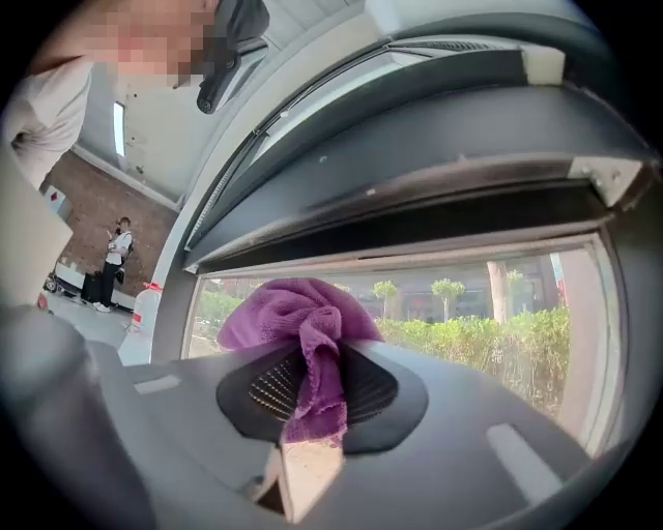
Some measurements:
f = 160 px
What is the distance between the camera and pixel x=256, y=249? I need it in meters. Estimated at 0.223 meters.
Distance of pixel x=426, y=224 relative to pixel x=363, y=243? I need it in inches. Straight line: 1.9 inches.
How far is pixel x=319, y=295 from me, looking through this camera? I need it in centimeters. The depth is 10.5 centimeters.
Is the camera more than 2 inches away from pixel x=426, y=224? yes
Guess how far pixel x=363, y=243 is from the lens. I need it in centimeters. Roughly 12.1 centimeters.
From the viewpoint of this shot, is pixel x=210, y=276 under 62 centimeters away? yes
